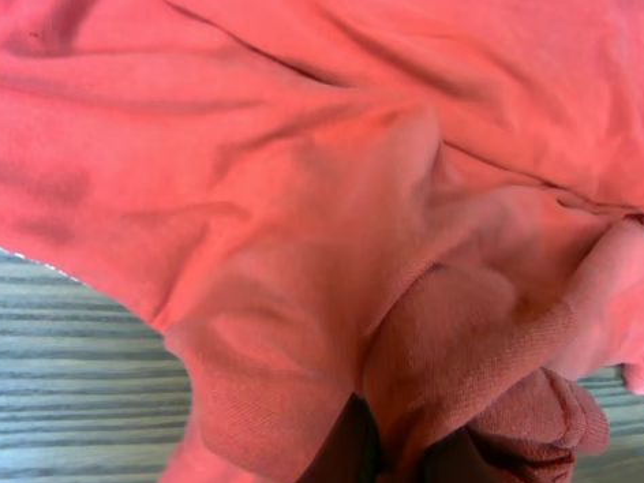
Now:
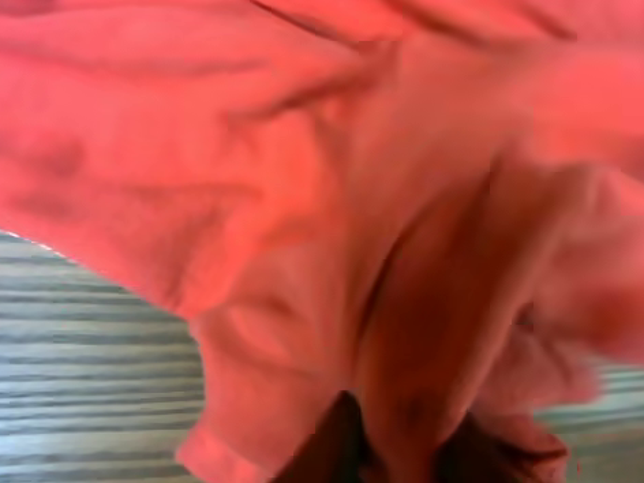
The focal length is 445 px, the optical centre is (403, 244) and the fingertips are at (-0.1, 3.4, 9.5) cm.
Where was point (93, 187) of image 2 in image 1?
[96, 212]
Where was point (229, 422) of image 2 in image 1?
[225, 431]
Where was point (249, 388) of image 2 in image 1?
[243, 395]
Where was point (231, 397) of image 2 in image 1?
[223, 406]
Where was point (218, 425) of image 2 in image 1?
[213, 435]
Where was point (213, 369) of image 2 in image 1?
[201, 379]
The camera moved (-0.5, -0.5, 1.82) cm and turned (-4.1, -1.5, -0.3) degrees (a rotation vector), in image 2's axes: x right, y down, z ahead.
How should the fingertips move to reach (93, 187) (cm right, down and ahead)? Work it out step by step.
In image 1: (96, 212)
Lens distortion: small
Corrected for the turn = (96, 212) rotated by (4.1, 1.5, 0.3) degrees = (111, 179)
Parallax in x = 111 - 93 = 18 px
Pixels from centre = 111 - 403 = -292 px
Depth = (focal length · move right - pixels from centre · move ahead) / parallax = (445 · (-0.5) - (-292) · 1.82) / 18 = (-222.5 - (-531.44)) / 18 = 308.94 / 18 = 17.2 cm
Right of the camera ≈ -12.2 cm
Down from the camera ≈ -2.2 cm
From the fingertips = (right, down, depth) - fingertips = (-12.2, -2.2, 17.2) - (-0.1, 3.4, 9.5) = (-12.1, -5.6, 7.7) cm
Between the fingers? no
